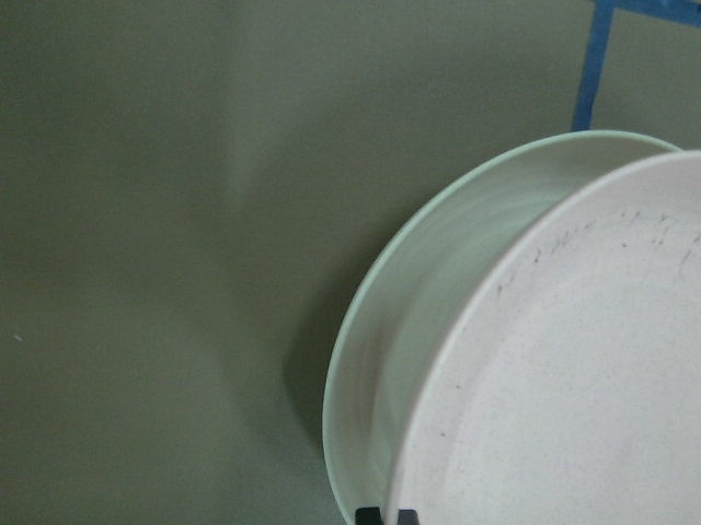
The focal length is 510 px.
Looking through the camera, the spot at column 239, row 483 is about 22.7 cm away.
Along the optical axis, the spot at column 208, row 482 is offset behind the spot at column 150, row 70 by 4.5 cm.
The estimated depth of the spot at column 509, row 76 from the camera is 21.4 cm.
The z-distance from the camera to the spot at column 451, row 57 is 20.5 cm.
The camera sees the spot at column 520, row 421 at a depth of 18.3 cm.
